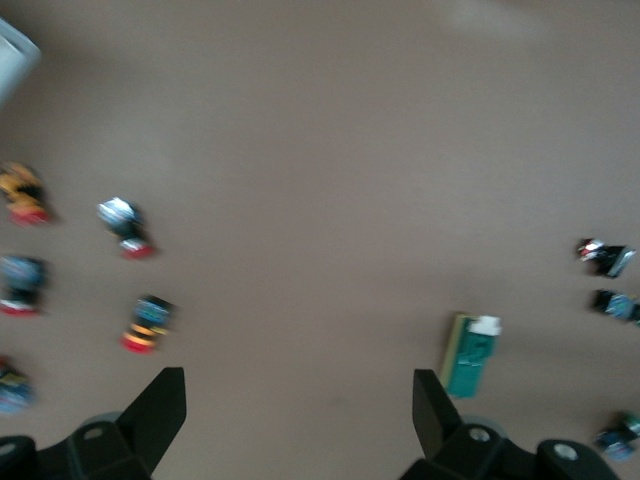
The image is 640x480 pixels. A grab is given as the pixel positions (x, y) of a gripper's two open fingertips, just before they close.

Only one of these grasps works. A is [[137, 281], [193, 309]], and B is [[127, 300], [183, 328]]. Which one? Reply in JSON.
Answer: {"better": "B", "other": "slips"}

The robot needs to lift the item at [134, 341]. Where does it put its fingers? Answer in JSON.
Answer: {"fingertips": [[133, 316], [172, 330]]}

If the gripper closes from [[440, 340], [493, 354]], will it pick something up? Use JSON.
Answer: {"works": true}

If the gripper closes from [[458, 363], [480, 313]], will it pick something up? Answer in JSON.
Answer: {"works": false, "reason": "too_narrow"}

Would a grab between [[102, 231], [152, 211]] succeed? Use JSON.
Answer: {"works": true}

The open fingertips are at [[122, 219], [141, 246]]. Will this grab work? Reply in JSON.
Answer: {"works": false, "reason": "too_narrow"}

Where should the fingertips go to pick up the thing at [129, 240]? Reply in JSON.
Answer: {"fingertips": [[113, 237], [146, 223]]}

